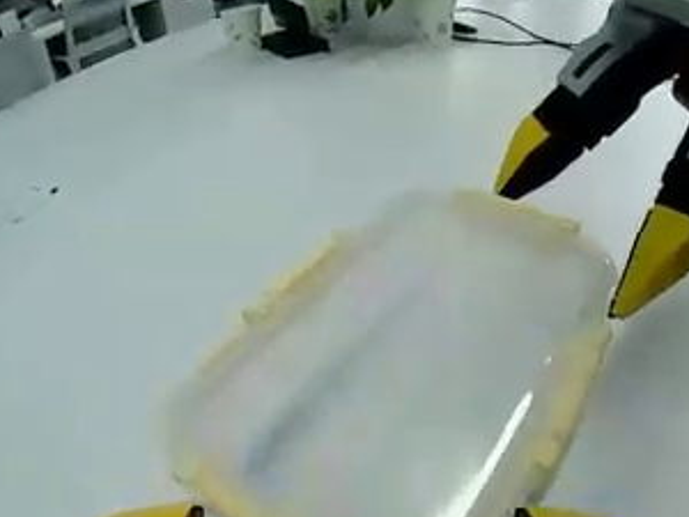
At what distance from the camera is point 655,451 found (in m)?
0.182

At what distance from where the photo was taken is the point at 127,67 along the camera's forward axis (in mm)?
833

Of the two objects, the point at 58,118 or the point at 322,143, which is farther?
the point at 58,118

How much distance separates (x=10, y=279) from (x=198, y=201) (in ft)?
0.569

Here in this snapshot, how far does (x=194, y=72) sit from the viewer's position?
0.721 metres

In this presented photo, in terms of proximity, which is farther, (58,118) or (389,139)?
(58,118)

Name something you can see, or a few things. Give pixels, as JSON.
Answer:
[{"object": "clear container", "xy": [391, 396]}]

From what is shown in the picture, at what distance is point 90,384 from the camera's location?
242mm

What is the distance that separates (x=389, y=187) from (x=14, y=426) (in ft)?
1.023

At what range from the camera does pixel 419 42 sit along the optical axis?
0.732 m

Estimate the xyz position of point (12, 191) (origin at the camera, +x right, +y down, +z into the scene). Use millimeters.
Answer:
(-379, -81, 459)

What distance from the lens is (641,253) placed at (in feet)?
0.518

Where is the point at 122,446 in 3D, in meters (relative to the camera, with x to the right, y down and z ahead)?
(-0.110, 0.091, 0.209)

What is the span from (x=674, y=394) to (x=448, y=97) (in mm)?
416

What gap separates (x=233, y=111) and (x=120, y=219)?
0.226 metres

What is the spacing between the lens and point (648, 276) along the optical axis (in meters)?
0.155

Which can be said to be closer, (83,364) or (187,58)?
(83,364)

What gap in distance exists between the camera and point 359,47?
0.742 metres
